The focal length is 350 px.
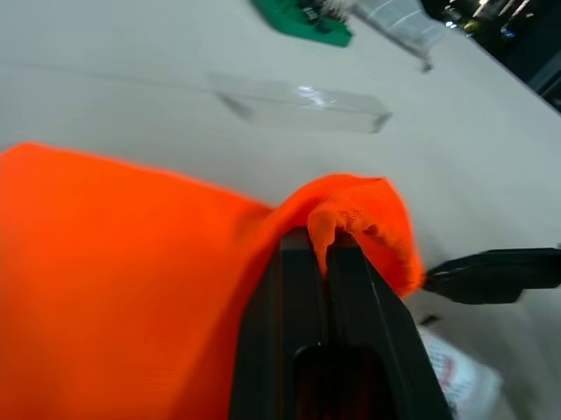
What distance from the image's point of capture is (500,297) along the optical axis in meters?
0.165

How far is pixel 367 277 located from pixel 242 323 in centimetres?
2.6

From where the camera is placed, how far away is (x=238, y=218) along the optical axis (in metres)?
0.126

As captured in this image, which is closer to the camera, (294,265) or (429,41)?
(294,265)

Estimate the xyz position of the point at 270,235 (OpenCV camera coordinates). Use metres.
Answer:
(-0.003, 0.006, 0.088)

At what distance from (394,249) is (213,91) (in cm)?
18.1

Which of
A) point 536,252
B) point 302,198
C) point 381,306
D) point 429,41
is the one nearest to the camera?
point 381,306

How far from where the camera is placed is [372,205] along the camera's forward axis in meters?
0.094

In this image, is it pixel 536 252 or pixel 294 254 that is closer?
pixel 294 254

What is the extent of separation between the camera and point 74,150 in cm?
15.1

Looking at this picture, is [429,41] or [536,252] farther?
[429,41]

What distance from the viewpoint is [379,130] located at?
288 millimetres

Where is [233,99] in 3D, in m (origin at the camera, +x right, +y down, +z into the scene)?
(-0.032, -0.076, 0.234)

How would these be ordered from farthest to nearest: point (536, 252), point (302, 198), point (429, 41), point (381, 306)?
point (429, 41)
point (536, 252)
point (302, 198)
point (381, 306)

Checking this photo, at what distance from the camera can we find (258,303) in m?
0.066

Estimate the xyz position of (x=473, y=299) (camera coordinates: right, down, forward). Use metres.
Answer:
(0.095, 0.044, 0.168)

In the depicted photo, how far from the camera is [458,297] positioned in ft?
0.550

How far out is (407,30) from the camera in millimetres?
497

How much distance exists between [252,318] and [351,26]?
1.619 ft

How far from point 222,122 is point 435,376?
0.188 metres

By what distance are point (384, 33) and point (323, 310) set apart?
1.749ft

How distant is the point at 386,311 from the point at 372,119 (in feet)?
0.860

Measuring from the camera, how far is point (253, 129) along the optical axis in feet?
0.725
